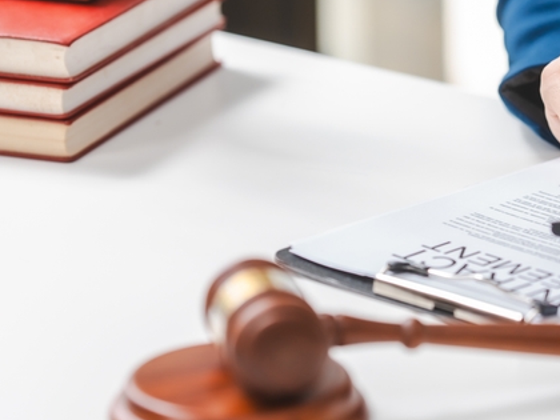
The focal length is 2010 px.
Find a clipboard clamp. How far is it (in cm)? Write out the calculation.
Location: (458, 295)
Opposite edges: (375, 276), (552, 315)
Size in pixels = sqrt((552 - 375)**2 + (315 - 276)**2) = 181 px
Physical size ~ 9.0 cm
Distance from the camera = focal length * physical size / size in pixels = 2010 * 9.0 / 181 = 99.9 cm
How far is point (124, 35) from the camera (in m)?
1.267
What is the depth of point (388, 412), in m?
0.912
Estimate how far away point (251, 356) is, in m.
0.860
